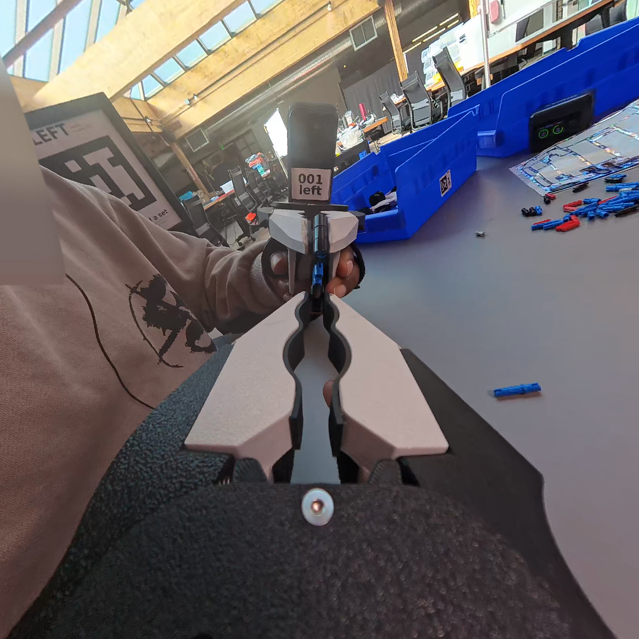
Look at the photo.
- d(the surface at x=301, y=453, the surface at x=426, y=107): 4878 mm
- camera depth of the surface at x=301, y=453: 203 mm
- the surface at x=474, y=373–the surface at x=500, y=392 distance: 24 mm
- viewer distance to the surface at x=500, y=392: 169 mm
